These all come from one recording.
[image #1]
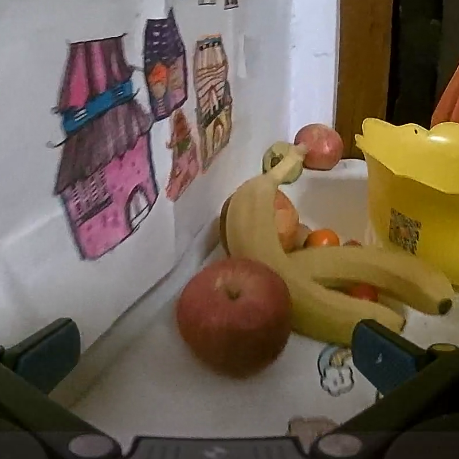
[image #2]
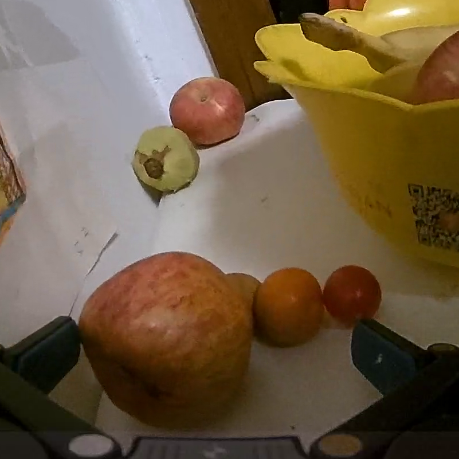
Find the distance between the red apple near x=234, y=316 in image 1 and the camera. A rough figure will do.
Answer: The red apple near x=234, y=316 in image 1 sits about 22 centimeters away.
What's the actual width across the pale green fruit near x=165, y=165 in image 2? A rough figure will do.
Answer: 5 centimeters
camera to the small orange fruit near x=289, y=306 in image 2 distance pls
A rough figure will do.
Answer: Maybe 16 centimeters.
